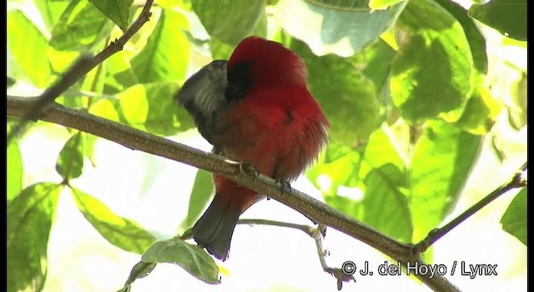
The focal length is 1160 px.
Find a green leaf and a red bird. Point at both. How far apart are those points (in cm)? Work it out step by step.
Green leaf: at (439, 173), depth ≈ 65.8 cm
Red bird: at (253, 127), depth ≈ 72.2 cm
Difference across the image ≈ 10.9 cm
Depth difference = 72.2 - 65.8 = 6.4 cm
Straight-line distance = √(difference across the image² + depth difference²) = √(10.9² + 6.4²) = 12.6 cm
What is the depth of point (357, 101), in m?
0.63
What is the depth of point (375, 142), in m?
0.67
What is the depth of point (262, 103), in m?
0.74
